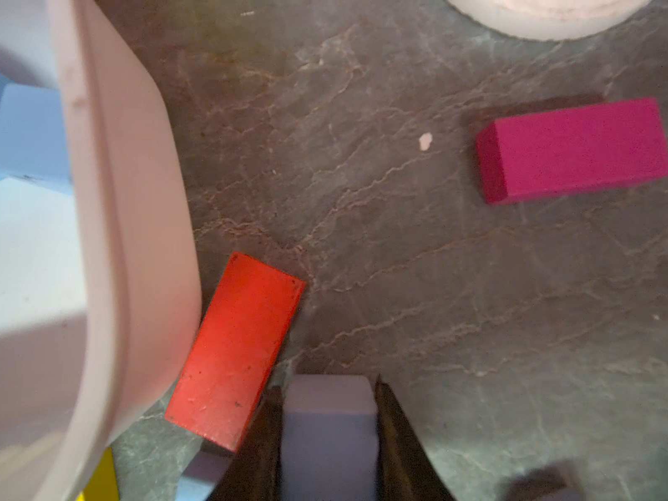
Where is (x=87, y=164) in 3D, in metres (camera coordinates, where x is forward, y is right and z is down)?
(0.053, -0.048, -0.016)

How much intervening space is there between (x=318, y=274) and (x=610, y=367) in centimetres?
11.9

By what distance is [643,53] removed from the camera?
0.411 ft

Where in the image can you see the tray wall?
(123, 216)

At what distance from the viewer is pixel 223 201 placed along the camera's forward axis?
11.9 cm

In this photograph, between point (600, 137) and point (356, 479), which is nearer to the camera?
point (356, 479)

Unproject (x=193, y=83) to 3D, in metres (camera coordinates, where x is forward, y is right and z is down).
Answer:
(0.123, -0.064, -0.070)

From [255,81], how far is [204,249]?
0.073 meters

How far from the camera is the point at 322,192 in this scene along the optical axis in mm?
120

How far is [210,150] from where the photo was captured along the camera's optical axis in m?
0.121

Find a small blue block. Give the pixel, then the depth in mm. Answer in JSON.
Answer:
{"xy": [329, 434], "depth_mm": 77}

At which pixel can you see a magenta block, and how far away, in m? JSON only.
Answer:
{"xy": [573, 149], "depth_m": 0.107}

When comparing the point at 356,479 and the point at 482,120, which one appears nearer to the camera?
the point at 356,479

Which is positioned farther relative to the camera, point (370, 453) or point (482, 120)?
point (482, 120)

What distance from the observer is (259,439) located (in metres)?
0.071

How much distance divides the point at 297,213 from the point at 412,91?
2.79 inches

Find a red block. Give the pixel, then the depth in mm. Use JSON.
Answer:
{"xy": [236, 351], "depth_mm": 100}

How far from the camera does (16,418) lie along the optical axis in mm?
110

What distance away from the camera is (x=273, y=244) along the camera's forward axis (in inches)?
4.64

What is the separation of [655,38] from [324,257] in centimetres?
16.9

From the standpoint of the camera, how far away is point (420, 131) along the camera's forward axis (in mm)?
122
